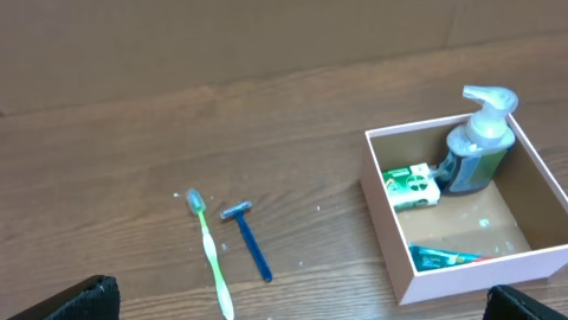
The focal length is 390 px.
**Depth check: is the spot at column 58, row 140 in front of the spot at column 68, row 241 from the camera's point of view? (Y/N)**
N.

**Depth check: is the spot at column 305, row 49 in front of the spot at column 202, row 198 from the camera's point of view? (Y/N)**
N.

**Depth check: is the spot at column 34, row 154 in front of the spot at column 33, row 6 from the camera's point of view? (Y/N)**
N.

**I want to know how far the spot at column 200, row 148 is from the camera. Round it.**
Approximately 0.62 m.

**Estimate, in the real 3D scene, the distance from the spot at column 202, row 198 to the spot at column 305, row 49. Round it.**
Approximately 0.31 m.

